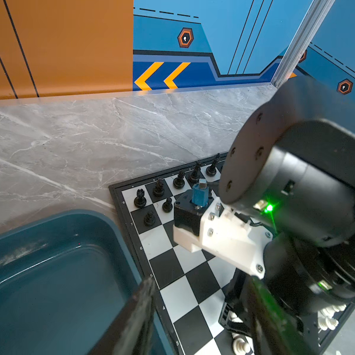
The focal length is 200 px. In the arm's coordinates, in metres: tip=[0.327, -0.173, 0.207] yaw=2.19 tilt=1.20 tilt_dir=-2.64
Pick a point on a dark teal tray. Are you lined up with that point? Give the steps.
Dark teal tray: pixel (16, 276)
Going straight down, the gripper lands at: (155, 331)
Gap right in the image ≈ -0.161 m
Gap up in the image ≈ 0.045 m
Image right, in the arm's axes = (cos(yaw), sin(yaw)) = (cos(2.19), sin(2.19)) = (-0.580, 0.814)
Image up, in the arm's axes = (-sin(yaw), cos(yaw)) = (-0.814, -0.580)
Move = gap right × image right + gap up × image up = -0.161 × (-0.580, 0.814) + 0.045 × (-0.814, -0.580) = (0.057, -0.157) m
New position = tip + move = (0.327, -0.173) + (0.057, -0.157) = (0.384, -0.330) m
Distance to move = √(0.057² + (-0.157)²) = 0.167 m
Lined up (within 0.02 m)? 0.167 ≥ 0.02, so no
